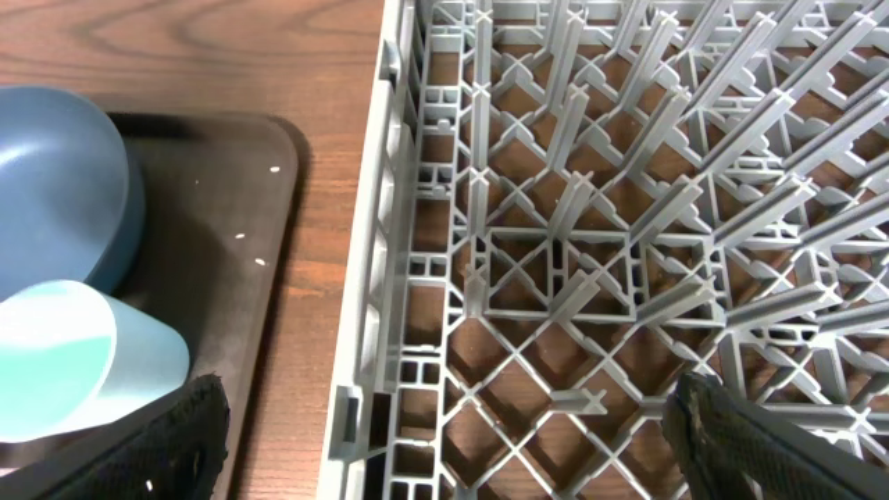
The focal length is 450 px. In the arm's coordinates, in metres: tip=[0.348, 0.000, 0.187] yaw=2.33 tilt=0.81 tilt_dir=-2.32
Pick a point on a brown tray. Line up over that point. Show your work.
Brown tray: pixel (217, 160)
Spot straight below the gripper: (461, 422)
Offset right in the picture: about -0.186 m
Offset up in the picture: about 0.186 m
Picture right, in the arm's axes = (cos(yaw), sin(yaw)) = (cos(2.33), sin(2.33)) = (-0.688, 0.725)
Picture up, in the arm's axes = (-sin(yaw), cos(yaw)) = (-0.725, -0.688)
Move = offset right * picture right + offset up * picture up = -0.186 * (-0.688, 0.725) + 0.186 * (-0.725, -0.688) = (-0.007, -0.263) m
Target = tip + move = (0.348, 0.000) + (-0.007, -0.263) = (0.341, -0.263) m
Distance to move = sqrt((-0.007)^2 + (-0.263)^2) = 0.263 m
Lined up already (within 0.02 m)? 0.263 >= 0.02, so no
